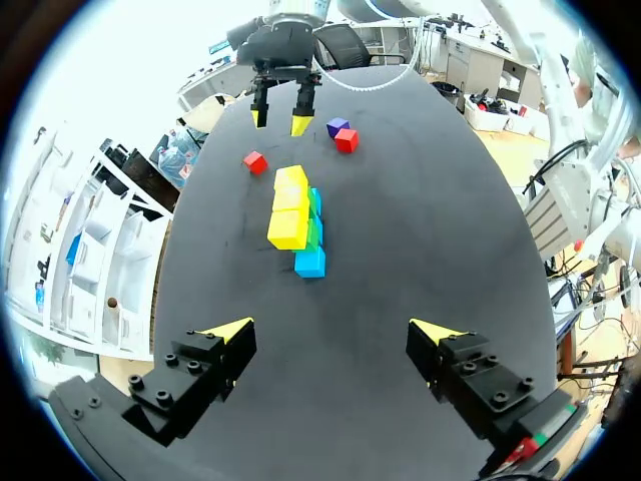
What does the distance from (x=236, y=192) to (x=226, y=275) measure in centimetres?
16.1

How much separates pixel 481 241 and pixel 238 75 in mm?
3439

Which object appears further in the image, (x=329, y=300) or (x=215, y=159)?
(x=215, y=159)

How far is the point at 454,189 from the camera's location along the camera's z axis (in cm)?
27.7

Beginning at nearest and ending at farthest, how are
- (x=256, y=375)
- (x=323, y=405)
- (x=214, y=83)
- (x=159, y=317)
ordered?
(x=323, y=405)
(x=256, y=375)
(x=159, y=317)
(x=214, y=83)

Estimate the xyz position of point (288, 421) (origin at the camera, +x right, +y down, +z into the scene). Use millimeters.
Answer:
(-51, 219, 191)

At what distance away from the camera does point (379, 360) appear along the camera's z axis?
209 millimetres

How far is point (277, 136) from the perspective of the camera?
1.362 feet

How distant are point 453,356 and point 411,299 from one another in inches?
7.16

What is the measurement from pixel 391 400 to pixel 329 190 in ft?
0.99

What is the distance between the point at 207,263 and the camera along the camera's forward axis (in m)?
0.31

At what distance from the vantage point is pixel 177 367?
5.0 cm

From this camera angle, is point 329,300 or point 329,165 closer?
point 329,300

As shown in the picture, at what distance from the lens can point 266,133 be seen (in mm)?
431

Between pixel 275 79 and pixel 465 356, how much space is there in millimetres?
374

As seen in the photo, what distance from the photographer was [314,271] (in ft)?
0.79

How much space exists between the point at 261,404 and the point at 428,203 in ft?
1.17

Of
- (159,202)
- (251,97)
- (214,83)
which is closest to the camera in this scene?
(251,97)

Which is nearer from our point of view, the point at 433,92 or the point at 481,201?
the point at 481,201

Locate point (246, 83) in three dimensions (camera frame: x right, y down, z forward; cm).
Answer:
(-121.6, -235.6, 223.2)

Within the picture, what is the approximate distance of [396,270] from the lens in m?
0.25

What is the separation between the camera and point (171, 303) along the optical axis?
11.56 inches

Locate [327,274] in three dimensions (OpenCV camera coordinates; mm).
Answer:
(-4, 36, 264)
